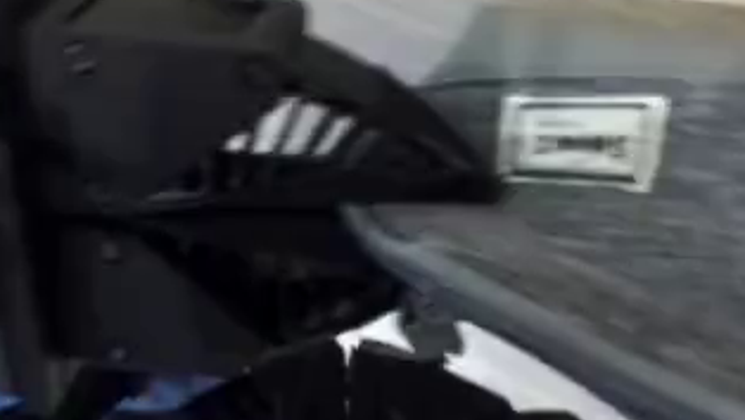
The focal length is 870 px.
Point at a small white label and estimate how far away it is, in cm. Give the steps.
Pixel: (575, 138)
Opposite edges: (501, 131), (661, 145)
Span in pixels = √((661 − 501)² + (145 − 131)²) = 161 px
True span ≈ 3.7 cm
Distance from the camera = focal length × true span ÷ span in pixels = 870 × 3.7 ÷ 161 = 20.0 cm
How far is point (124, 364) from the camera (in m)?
0.210
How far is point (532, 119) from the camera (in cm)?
20.1
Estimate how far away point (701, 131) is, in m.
0.180
